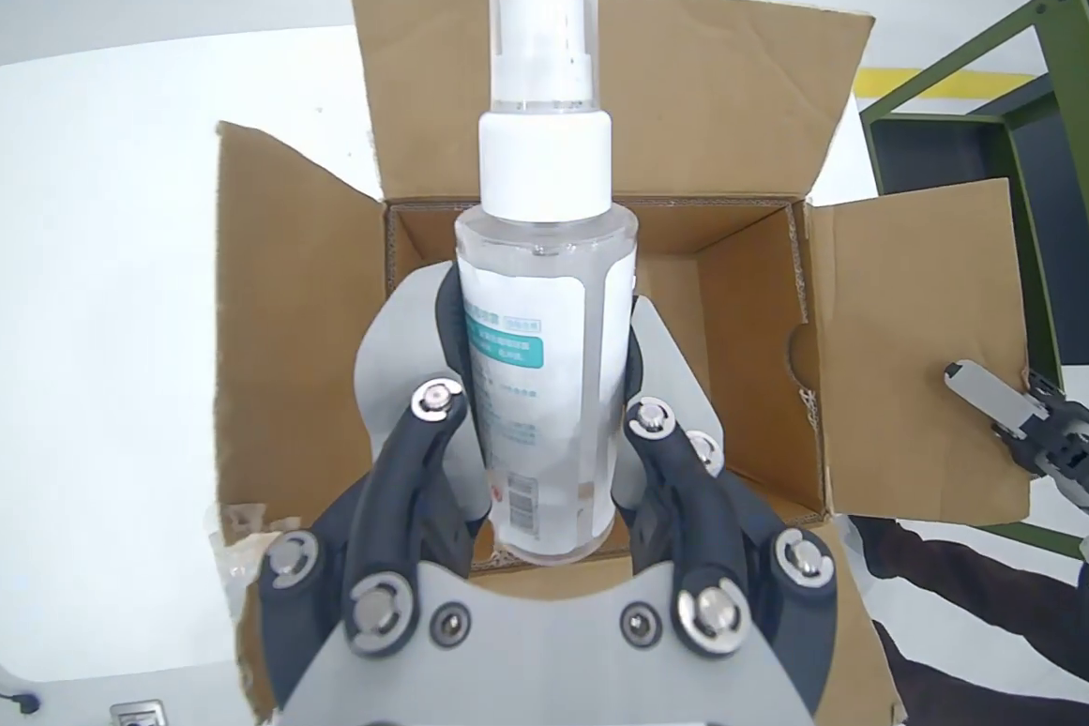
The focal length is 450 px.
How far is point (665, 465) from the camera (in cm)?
8.4
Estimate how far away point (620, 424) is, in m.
0.124
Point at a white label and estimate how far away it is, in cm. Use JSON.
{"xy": [524, 324], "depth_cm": 9.9}
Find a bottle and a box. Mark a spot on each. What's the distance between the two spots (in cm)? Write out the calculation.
Bottle: pixel (545, 251), depth: about 9.2 cm
Box: pixel (820, 326), depth: about 32.8 cm
Difference across the image: about 20.2 cm
Depth difference = 32.8 - 9.2 = 23.6 cm
Straight-line distance = sqrt(difference across the image^2 + depth difference^2) = sqrt(20.2^2 + 23.6^2) = 31.1 cm
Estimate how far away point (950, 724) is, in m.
0.665
